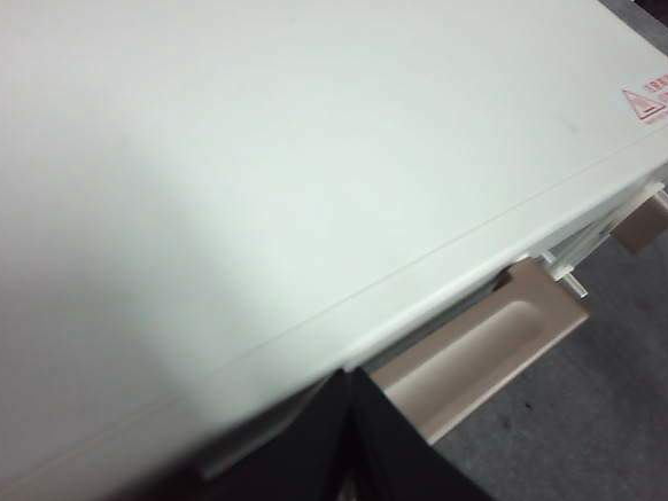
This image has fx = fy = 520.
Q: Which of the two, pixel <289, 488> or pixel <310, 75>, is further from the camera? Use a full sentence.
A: Of pixel <289, 488> and pixel <310, 75>, the one sitting further away is pixel <310, 75>.
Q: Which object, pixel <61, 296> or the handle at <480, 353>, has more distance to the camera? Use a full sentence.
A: Between pixel <61, 296> and the handle at <480, 353>, the one lying at greater depth is the handle at <480, 353>.
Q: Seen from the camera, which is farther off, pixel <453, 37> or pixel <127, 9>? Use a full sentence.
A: Between pixel <127, 9> and pixel <453, 37>, the one that lies farther from the camera is pixel <453, 37>.
